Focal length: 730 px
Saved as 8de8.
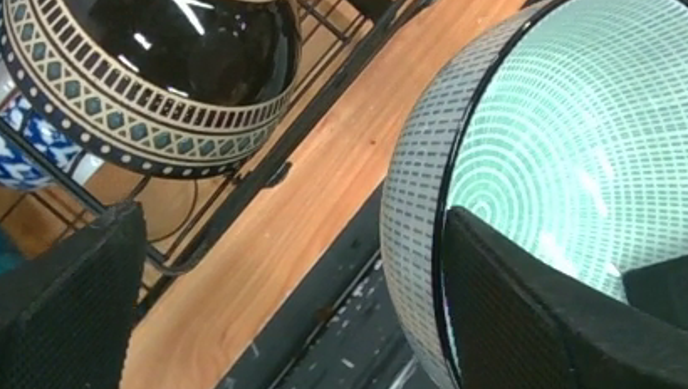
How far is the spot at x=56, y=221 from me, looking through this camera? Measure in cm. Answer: 46.1 cm
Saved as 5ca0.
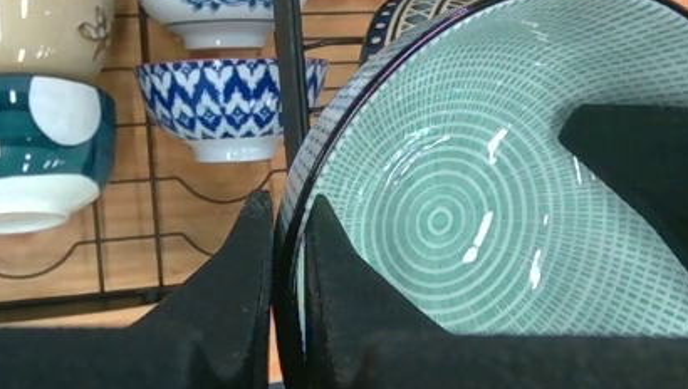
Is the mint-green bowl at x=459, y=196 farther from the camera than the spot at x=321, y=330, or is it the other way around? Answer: the mint-green bowl at x=459, y=196
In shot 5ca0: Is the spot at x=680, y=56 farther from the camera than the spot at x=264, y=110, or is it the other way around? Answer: the spot at x=264, y=110
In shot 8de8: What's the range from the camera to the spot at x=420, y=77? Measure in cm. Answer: 54.3 cm
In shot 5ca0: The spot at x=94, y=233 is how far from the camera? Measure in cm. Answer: 45.7 cm
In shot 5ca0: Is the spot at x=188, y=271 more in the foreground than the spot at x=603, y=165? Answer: no
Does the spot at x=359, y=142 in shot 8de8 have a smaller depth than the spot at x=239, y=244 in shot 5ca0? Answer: no
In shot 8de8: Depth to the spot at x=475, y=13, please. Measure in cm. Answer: 55.6 cm
